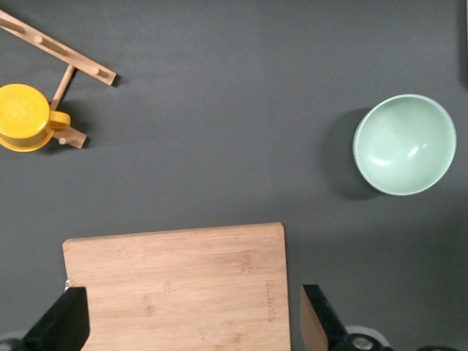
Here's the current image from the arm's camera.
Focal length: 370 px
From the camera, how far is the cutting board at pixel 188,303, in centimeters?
56.0 cm
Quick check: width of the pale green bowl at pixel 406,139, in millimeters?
134 mm
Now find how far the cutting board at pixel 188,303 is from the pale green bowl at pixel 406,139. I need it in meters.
0.406 m
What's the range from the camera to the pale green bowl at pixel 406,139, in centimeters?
52.7 cm
